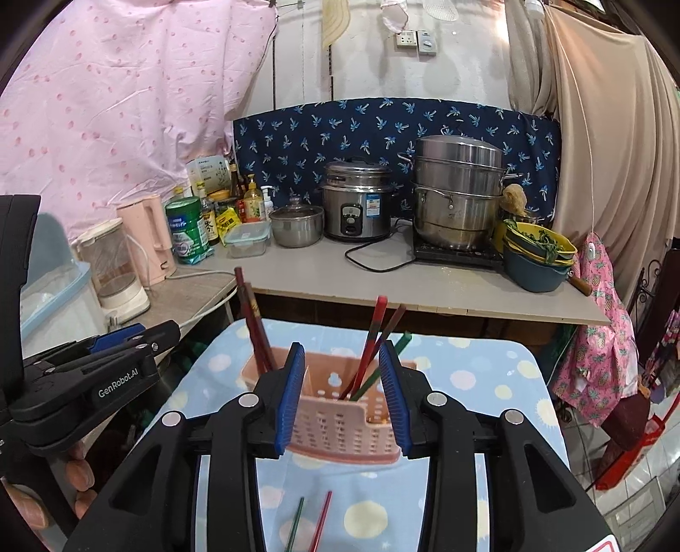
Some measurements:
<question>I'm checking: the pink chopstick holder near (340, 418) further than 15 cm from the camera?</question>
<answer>yes</answer>
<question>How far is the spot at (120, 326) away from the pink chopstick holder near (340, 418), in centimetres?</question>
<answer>51 cm</answer>
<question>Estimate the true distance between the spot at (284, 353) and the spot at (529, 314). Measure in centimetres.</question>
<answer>56 cm</answer>
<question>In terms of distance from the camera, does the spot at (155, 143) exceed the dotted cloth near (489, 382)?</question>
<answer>yes</answer>
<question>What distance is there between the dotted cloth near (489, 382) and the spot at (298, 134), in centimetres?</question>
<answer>110 cm</answer>
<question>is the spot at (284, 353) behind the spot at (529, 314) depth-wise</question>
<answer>no</answer>
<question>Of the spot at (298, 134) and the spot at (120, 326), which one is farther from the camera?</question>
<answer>the spot at (298, 134)</answer>
